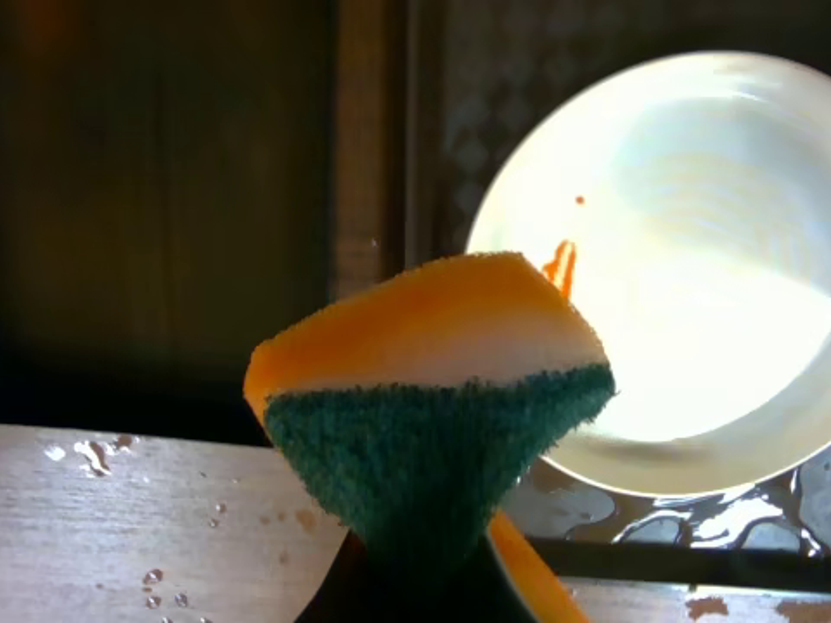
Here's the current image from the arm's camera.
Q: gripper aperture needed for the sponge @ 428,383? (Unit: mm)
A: 42 millimetres
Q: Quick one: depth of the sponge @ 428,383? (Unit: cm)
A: 6.7 centimetres
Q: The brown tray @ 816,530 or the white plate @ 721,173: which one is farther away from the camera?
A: the brown tray
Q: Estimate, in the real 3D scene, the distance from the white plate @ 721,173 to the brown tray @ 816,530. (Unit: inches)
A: 7.4 inches
